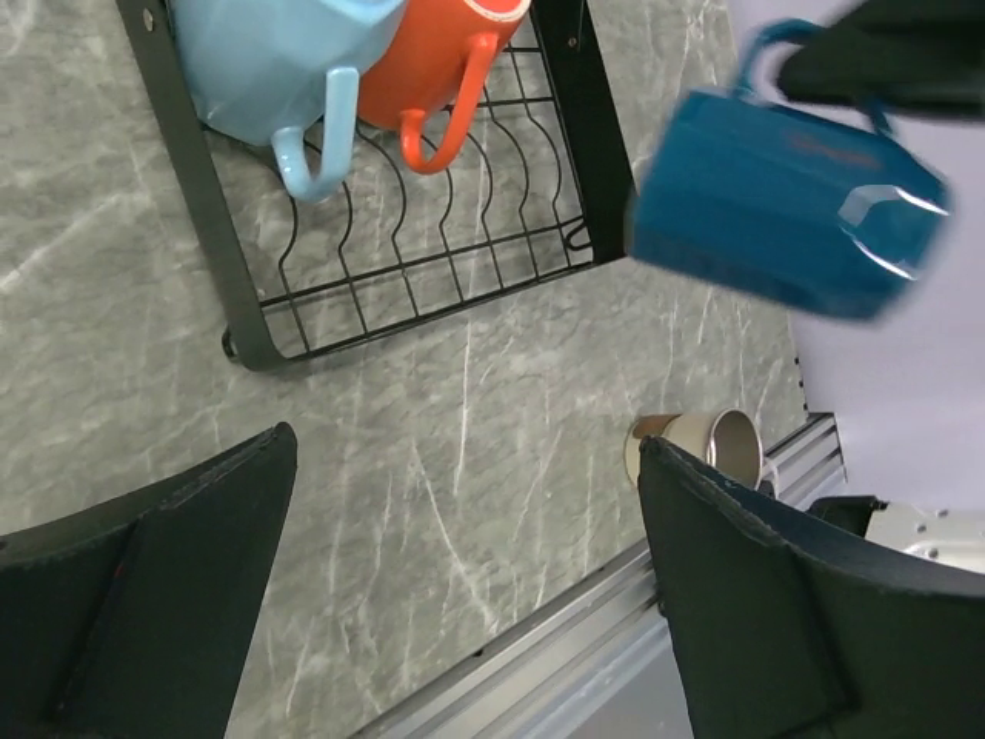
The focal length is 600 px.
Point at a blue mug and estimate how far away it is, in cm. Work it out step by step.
Location: (781, 203)
Opposite edges: (673, 118), (935, 235)
Span in the image = √((935 - 673)² + (235 - 118)²) = 287 px
Physical span ≈ 10.8 cm
Depth = focal length · physical span / span in the image = 600 · 10.8 / 287 = 22.6 cm
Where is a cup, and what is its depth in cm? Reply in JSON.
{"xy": [724, 439], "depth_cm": 49.4}
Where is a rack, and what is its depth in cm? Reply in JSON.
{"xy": [405, 250], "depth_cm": 38.6}
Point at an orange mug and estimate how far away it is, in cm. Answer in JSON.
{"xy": [436, 62], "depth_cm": 29.6}
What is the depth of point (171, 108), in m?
0.26
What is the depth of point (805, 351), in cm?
75.9
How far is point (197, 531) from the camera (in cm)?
10.0
